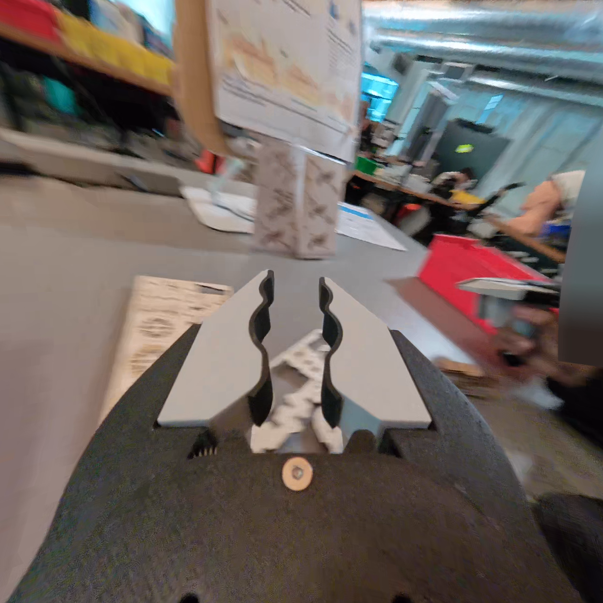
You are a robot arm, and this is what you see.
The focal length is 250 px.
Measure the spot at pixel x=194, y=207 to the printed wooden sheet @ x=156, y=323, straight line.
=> 301 mm
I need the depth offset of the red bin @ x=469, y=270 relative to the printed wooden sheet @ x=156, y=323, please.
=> 265 mm
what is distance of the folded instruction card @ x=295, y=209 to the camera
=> 414 mm
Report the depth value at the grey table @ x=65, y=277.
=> 246 mm
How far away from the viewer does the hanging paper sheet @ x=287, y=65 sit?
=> 354 mm
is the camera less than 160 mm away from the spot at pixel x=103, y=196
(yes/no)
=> No
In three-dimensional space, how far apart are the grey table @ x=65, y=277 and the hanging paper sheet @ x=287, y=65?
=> 387 mm
